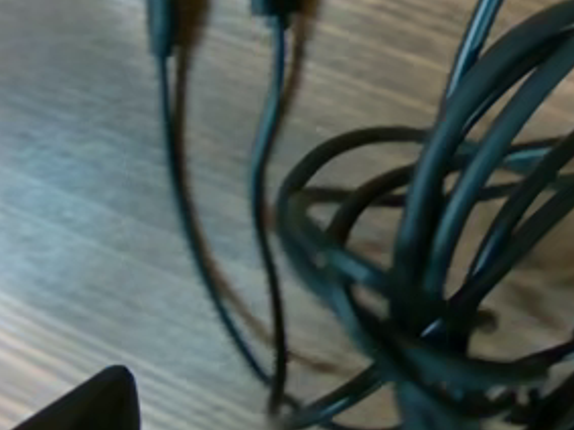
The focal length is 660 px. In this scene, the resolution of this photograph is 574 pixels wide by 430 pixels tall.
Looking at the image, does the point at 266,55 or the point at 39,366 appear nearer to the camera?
the point at 266,55

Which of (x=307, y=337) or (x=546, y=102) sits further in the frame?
(x=307, y=337)

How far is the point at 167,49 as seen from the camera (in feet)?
0.589

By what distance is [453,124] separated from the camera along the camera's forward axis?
114mm

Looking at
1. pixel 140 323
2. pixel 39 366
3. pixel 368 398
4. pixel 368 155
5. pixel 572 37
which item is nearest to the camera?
pixel 572 37

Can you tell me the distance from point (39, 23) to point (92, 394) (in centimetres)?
14.6

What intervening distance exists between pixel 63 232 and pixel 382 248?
0.342 ft

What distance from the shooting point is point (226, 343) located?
211 millimetres

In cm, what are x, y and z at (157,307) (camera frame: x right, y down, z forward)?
(-4.0, 2.8, 21.6)

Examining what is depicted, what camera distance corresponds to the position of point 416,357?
4.74 inches

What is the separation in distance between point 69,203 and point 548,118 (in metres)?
0.146

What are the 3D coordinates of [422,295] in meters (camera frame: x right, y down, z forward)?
(0.025, 0.015, 0.119)

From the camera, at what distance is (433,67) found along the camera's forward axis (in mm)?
160

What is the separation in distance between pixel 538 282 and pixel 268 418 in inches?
3.76

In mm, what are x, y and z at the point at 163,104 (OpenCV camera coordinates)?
(-34, -32, 190)

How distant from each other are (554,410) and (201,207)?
0.110 metres

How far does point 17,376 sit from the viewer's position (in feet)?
0.819

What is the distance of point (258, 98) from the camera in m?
0.181

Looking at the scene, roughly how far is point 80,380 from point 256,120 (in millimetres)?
116

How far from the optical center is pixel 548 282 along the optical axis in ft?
0.545

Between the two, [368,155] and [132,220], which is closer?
[368,155]

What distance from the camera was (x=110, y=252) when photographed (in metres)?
0.216

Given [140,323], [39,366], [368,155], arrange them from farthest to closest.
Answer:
1. [39,366]
2. [140,323]
3. [368,155]
